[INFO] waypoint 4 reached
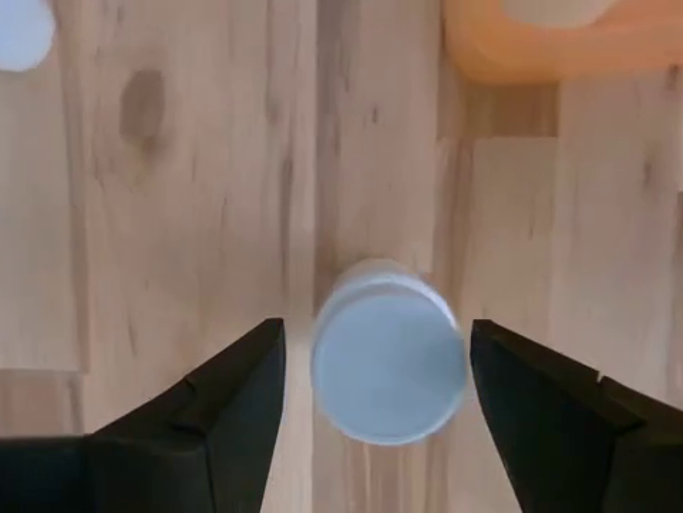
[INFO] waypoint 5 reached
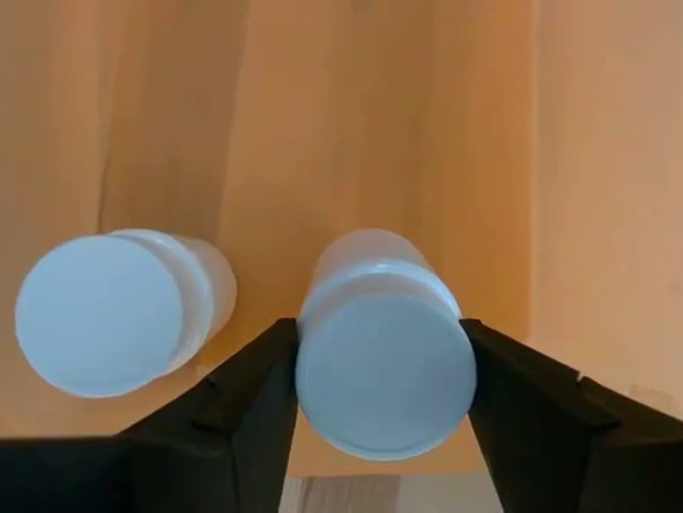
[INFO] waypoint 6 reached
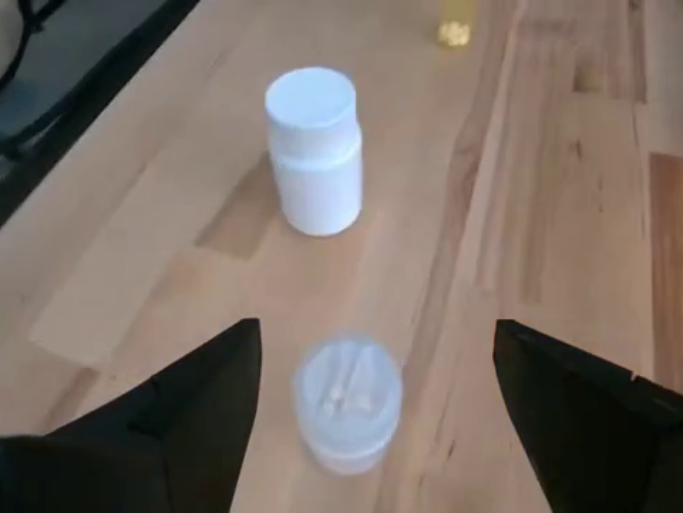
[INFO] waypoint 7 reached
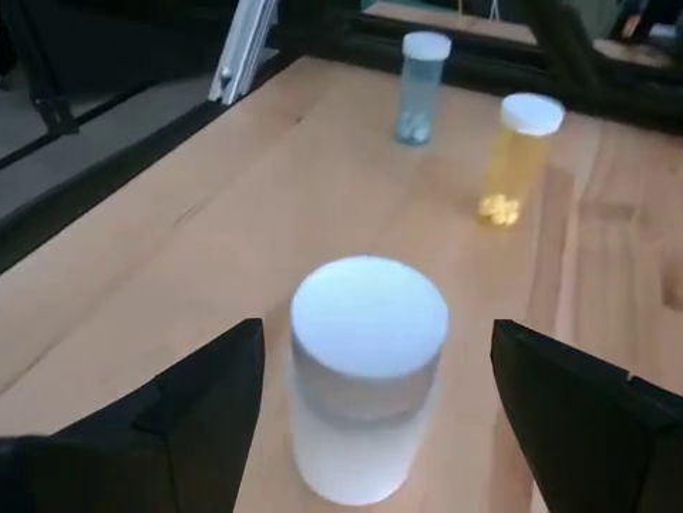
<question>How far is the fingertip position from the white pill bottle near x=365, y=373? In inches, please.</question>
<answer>0.8 inches.</answer>
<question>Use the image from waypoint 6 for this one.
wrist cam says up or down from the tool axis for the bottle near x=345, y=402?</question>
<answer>Down.</answer>
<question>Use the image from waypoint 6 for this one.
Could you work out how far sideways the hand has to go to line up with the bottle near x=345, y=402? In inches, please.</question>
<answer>Left: 0.4 inches.</answer>
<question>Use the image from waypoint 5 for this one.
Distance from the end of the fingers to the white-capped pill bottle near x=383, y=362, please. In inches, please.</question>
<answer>1.0 inches.</answer>
